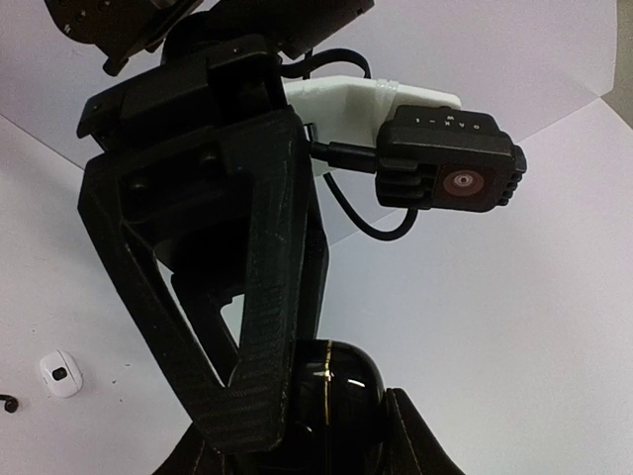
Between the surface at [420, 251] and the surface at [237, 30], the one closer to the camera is the surface at [237, 30].
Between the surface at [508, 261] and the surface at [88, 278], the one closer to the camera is the surface at [88, 278].
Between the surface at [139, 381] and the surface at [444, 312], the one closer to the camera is the surface at [139, 381].
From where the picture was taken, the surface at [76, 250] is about 405 millimetres away.
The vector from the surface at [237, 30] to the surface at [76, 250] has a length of 419 millimetres.
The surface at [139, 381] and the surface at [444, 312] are 518 millimetres apart.
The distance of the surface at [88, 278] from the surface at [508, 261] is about 686 millimetres.
